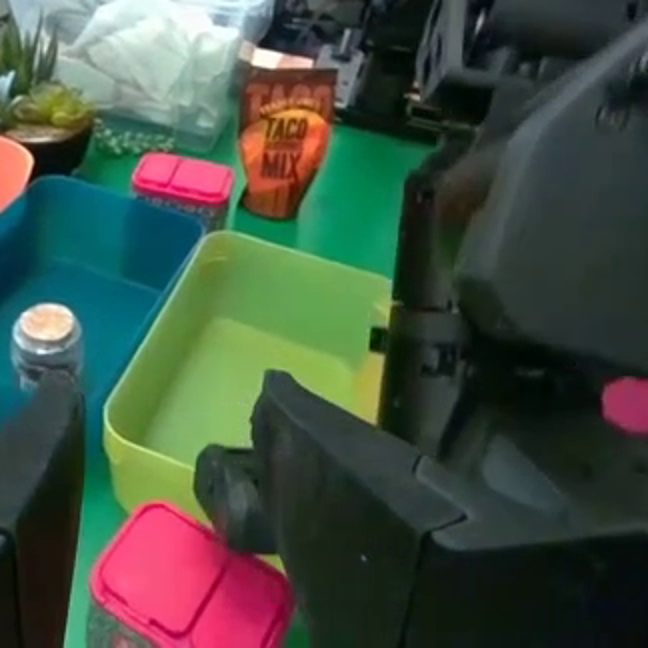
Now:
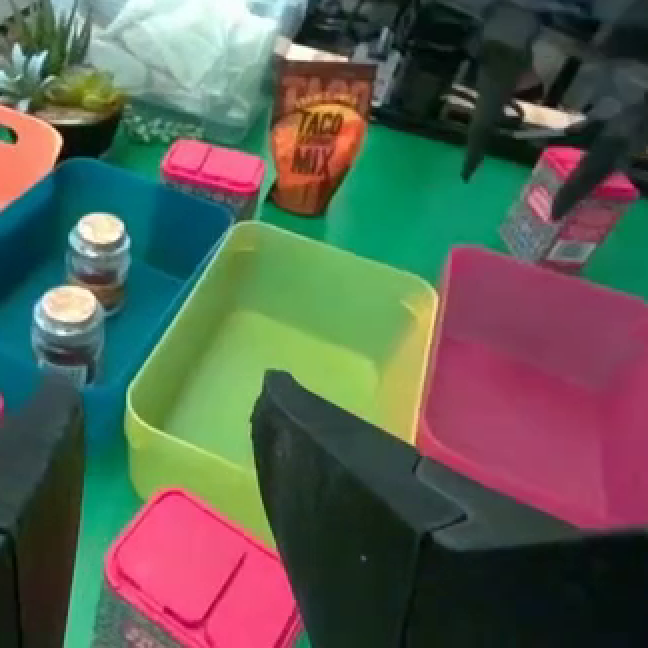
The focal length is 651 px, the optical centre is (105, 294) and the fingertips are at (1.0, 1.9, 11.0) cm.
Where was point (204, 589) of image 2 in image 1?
[187, 601]
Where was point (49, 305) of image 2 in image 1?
[27, 324]
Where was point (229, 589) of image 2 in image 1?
[211, 600]
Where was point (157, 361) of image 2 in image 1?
[134, 375]
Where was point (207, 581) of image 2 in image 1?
[189, 593]
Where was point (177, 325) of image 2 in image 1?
[153, 337]
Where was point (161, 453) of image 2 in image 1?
[141, 466]
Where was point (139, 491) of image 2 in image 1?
[122, 504]
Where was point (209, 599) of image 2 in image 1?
[192, 610]
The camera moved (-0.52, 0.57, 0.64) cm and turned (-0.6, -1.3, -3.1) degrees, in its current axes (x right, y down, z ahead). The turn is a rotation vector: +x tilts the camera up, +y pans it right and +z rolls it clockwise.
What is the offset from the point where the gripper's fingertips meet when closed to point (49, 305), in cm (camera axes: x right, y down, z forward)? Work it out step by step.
Same point in image 1: (27, 324)
Lens distortion: small
Without the rotation = (27, 324) rotated by (0.6, 1.3, 3.1) degrees = (41, 313)
Disparity in x = 41 - 49 = -8 px, too small to triangulate
Depth by eye ≈ 36.4 cm
Right of the camera = (x - centre x) × depth / focal length = (49 - 105) × 36.4 / 651 = -3.1 cm
Down from the camera = (y - centre y) × depth / focal length = (305 - 294) × 36.4 / 651 = 0.6 cm
From the fingertips = (right, down, depth) - fingertips = (-3.1, 0.6, 36.4) - (1.0, 1.9, 11.0) = (-4.1, -1.3, 25.4) cm
Would the fingertips close on that exact spot? no
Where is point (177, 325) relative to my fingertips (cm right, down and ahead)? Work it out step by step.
Same point in image 1: (153, 337)
Lens distortion: small
Without the rotation = (153, 337) rotated by (0.6, 1.3, 3.1) degrees = (166, 333)
Disparity in x = 166 - 177 = -11 px
Pixels from centre = 166 - 105 = 61 px
Depth = (focal length × move right - pixels from centre × move ahead) / disparity = (651 × (-0.52) - 61 × 0.64) / (-11) = (-338.52 - 39.04) / (-11) = -377.56 / (-11) = 34.3 cm
Right of the camera = (x - centre x) × depth / focal length = (177 - 105) × 34.3 / 651 = 3.8 cm
Down from the camera = (y - centre y) × depth / focal length = (325 - 294) × 34.3 / 651 = 1.6 cm
From the fingertips = (right, down, depth) - fingertips = (3.8, 1.6, 34.3) - (1.0, 1.9, 11.0) = (2.8, -0.3, 23.3) cm
Would the fingertips close on that exact spot? no
